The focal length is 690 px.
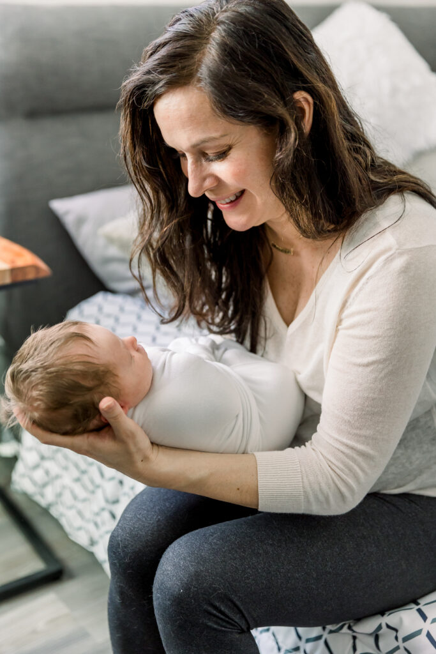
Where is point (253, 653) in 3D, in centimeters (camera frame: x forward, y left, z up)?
(96, -5, -46)

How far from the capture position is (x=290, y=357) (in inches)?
46.1

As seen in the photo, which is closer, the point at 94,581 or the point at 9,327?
the point at 94,581

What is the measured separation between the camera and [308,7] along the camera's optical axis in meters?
2.30

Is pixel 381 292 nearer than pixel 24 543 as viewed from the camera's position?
Yes

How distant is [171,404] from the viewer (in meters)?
1.03

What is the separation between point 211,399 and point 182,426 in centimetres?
6

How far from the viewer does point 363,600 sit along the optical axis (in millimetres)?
980

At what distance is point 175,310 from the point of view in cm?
133

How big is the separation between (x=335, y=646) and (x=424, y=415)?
0.37 metres

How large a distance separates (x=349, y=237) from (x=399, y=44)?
1.40 m

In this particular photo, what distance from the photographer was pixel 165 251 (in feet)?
4.10

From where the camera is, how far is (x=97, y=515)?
5.17 feet

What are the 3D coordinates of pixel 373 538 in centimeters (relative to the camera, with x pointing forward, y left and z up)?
(100, -23, -31)

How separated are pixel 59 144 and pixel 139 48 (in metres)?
0.38

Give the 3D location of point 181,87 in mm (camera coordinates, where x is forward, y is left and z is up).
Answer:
(973, 51, 336)

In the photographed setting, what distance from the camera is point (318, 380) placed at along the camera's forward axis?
1.11 m

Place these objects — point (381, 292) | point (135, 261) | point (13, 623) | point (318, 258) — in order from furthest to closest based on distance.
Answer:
1. point (135, 261)
2. point (13, 623)
3. point (318, 258)
4. point (381, 292)

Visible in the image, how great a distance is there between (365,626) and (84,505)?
2.72ft

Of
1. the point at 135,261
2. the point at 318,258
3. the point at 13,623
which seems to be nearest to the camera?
the point at 318,258

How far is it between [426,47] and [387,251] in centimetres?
187

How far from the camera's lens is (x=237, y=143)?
988 millimetres

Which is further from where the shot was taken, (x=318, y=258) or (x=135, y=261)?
(x=135, y=261)
